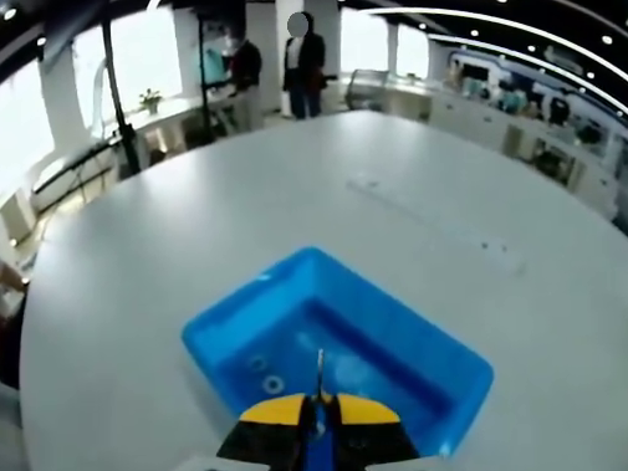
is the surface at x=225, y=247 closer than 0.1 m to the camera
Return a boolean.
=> false
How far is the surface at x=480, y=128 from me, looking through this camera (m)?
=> 1.766 m
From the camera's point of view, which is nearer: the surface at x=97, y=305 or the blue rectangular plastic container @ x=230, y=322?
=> the blue rectangular plastic container @ x=230, y=322
